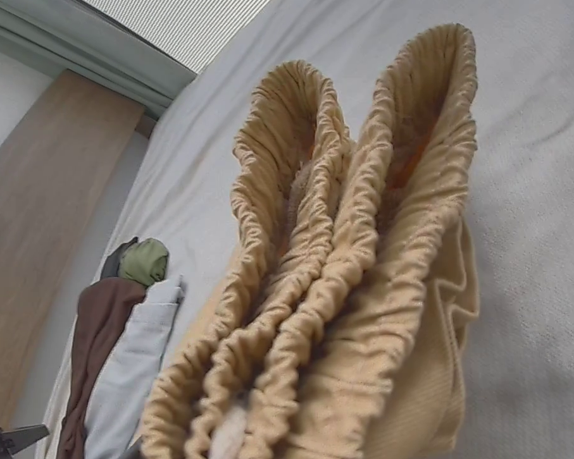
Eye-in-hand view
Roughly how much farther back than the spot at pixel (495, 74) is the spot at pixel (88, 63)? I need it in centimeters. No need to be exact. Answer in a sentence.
From the camera, the spot at pixel (88, 63) is more distant than the spot at pixel (495, 74) by 86 cm.
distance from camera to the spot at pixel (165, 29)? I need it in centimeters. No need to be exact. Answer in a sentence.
The z-distance from the camera to the spot at pixel (165, 29) is 111 cm.
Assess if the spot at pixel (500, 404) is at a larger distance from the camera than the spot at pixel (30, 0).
nope
